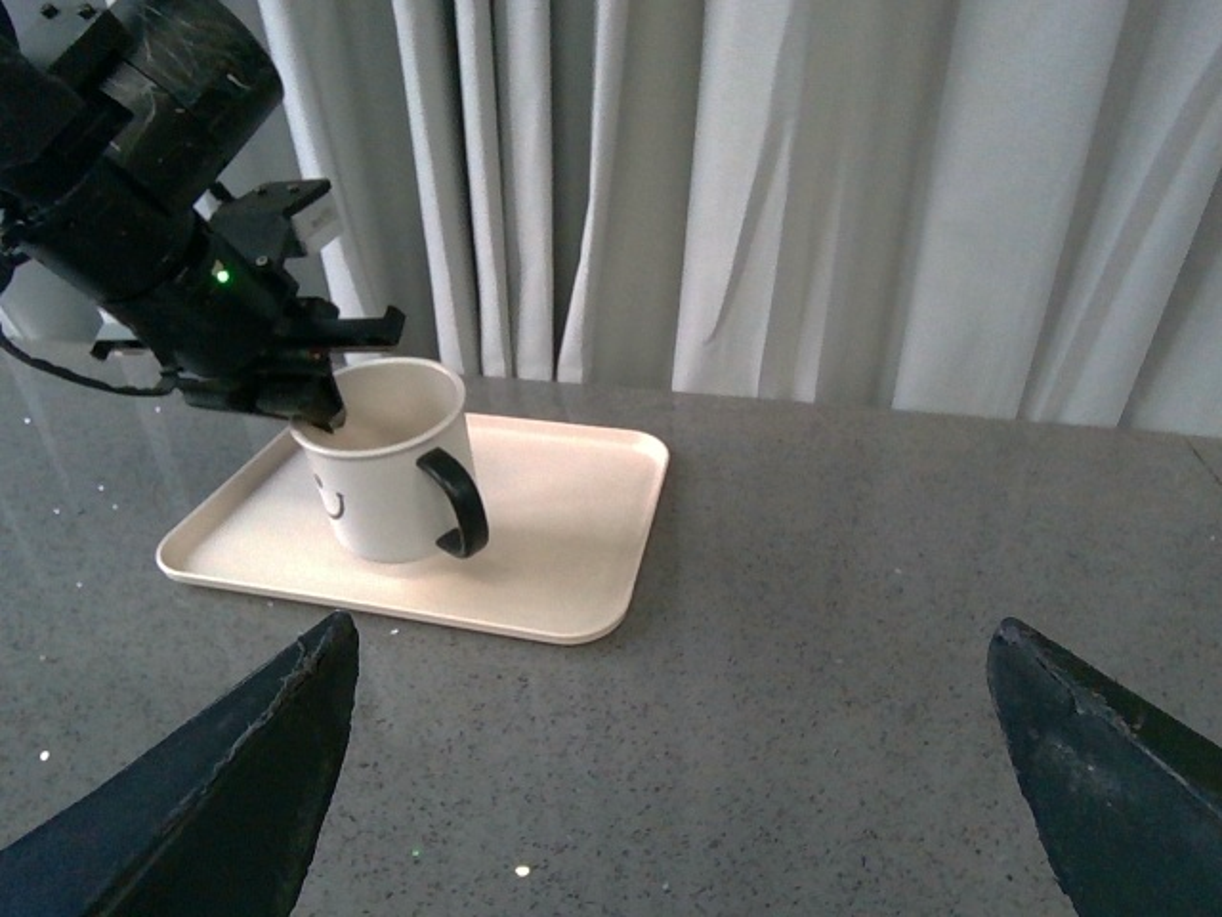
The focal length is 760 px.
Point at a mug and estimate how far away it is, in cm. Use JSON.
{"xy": [392, 472], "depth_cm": 40.9}
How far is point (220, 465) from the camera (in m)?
0.59
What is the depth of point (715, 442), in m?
0.61
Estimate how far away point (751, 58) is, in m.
0.50
